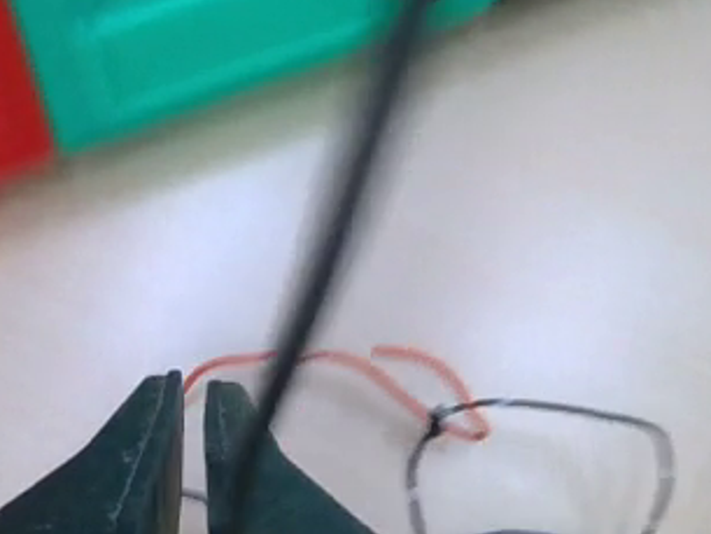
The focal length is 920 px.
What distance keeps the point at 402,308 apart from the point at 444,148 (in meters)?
0.049

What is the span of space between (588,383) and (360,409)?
0.204 ft

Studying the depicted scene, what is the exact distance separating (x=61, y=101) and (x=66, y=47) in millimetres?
12

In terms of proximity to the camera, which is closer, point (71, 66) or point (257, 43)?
point (71, 66)

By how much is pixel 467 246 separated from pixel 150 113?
9.4 centimetres

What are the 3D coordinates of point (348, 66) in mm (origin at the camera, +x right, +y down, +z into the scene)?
(-3, -56, 261)

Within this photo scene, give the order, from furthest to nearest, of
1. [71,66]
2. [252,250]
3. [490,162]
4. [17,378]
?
[490,162]
[252,250]
[17,378]
[71,66]

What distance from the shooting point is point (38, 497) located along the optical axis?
0.091m

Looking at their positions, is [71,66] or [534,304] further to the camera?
[534,304]

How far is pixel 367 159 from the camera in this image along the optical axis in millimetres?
253

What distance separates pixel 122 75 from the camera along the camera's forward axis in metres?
0.201

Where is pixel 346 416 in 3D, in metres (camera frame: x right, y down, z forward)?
(-0.003, 0.038, 0.231)

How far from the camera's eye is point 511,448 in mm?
239

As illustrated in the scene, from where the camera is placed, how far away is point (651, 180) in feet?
0.894

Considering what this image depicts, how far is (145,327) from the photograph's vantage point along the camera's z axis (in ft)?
0.738

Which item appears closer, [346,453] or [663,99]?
[346,453]

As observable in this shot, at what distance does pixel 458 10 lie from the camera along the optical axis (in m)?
0.238

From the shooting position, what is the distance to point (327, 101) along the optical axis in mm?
256

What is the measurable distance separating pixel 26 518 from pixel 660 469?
19.8 centimetres

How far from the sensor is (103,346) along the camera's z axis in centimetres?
22.1

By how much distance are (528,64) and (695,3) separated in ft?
0.200

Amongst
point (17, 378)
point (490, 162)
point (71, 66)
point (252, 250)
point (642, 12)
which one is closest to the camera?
point (71, 66)

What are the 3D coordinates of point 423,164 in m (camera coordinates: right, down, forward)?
(0.018, -0.028, 0.257)
